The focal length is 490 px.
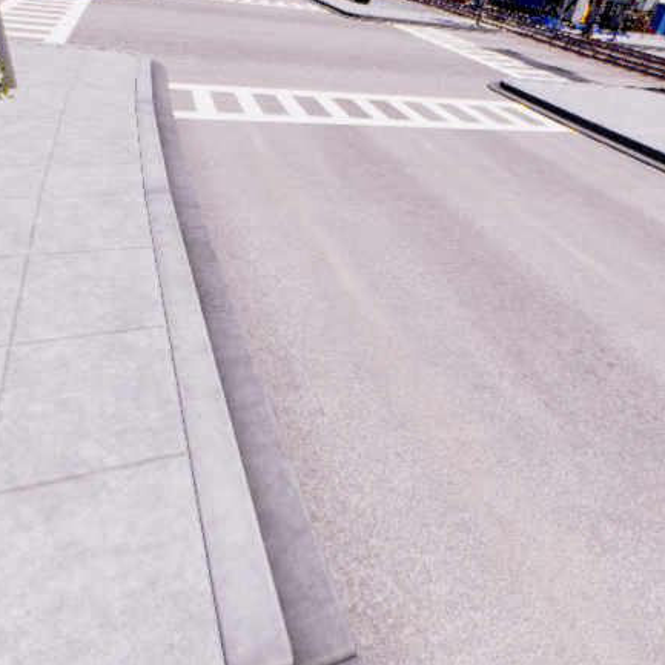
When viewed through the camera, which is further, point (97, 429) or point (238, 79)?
point (238, 79)

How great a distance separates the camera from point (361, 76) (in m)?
15.5

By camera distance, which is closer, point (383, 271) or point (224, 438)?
point (224, 438)

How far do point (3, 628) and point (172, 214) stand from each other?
4.63 m

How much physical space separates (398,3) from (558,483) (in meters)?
47.0

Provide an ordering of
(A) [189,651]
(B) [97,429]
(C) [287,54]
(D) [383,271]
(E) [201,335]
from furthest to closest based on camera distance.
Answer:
(C) [287,54] → (D) [383,271] → (E) [201,335] → (B) [97,429] → (A) [189,651]

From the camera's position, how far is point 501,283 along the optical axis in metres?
6.38

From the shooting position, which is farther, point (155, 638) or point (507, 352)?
point (507, 352)

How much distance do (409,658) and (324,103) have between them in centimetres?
1214

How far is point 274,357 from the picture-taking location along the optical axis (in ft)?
15.6

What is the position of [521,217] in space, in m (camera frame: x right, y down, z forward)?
(3.15, -1.95, 8.13)

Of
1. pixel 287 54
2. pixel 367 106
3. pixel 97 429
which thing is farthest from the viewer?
pixel 287 54

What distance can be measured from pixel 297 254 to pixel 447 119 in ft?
28.0

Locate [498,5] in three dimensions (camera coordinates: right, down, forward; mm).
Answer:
(18223, -36088, 51940)

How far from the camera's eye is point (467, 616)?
126 inches

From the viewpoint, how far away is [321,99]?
12.6 metres

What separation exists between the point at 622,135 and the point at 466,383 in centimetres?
1120

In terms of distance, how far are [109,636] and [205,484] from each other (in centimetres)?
94

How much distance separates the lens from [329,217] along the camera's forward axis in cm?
722

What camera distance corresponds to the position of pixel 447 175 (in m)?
9.23

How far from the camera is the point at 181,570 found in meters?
2.90

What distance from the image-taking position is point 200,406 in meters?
3.80

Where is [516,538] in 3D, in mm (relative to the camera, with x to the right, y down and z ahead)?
(1314, 1453, 3648)
